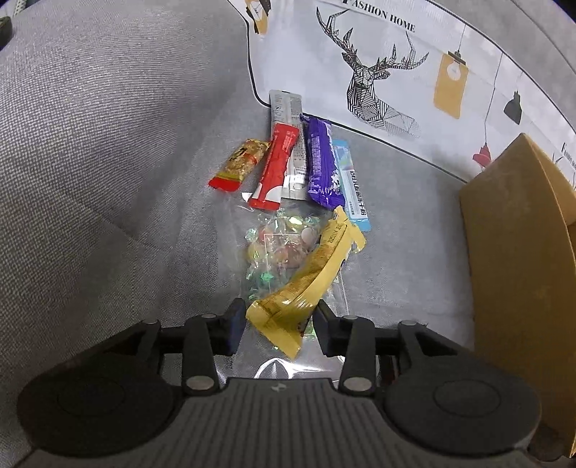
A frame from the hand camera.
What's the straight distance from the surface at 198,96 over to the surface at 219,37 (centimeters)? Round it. Roughly 5 cm.
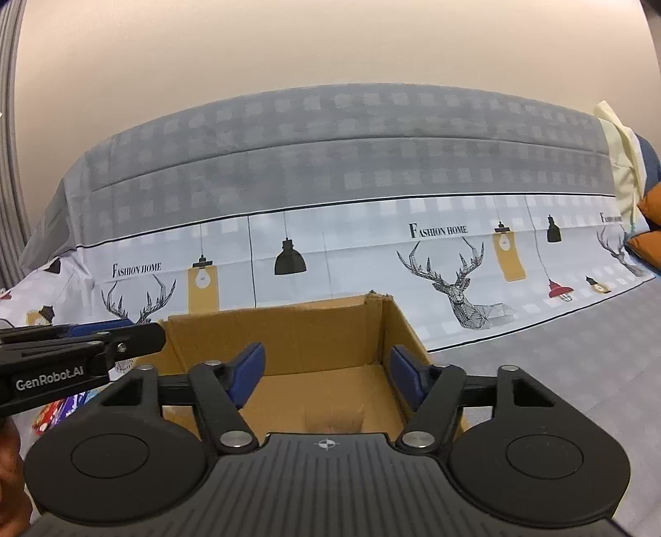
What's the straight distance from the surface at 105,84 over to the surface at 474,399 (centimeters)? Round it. Roughly 103 cm.
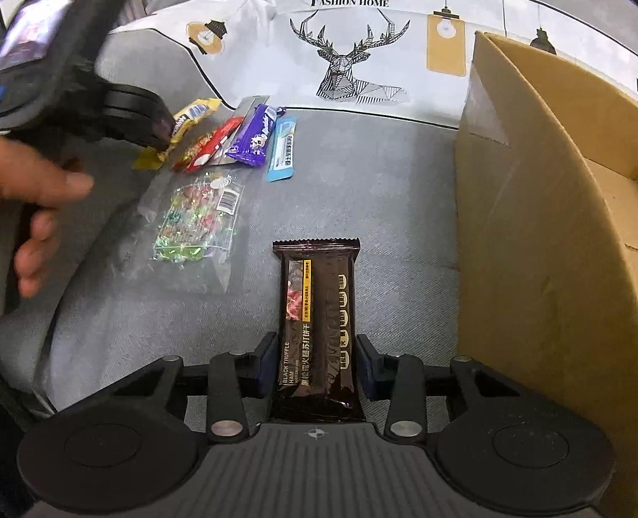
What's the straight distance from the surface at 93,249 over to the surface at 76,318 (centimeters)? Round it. Roughly 7 cm.
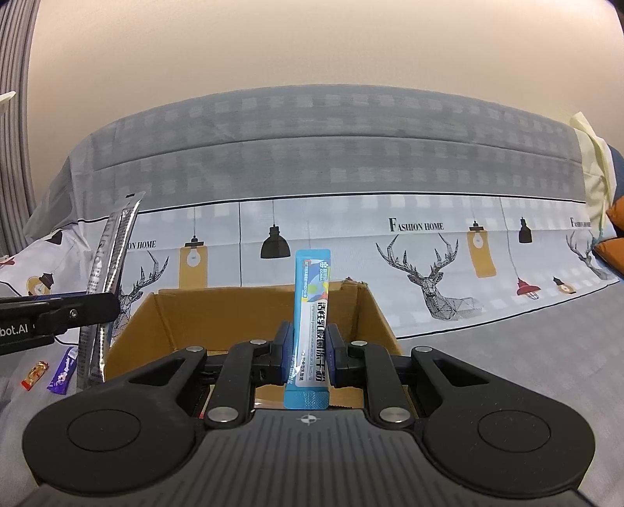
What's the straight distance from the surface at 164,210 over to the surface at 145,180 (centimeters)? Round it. Roughly 9 cm.
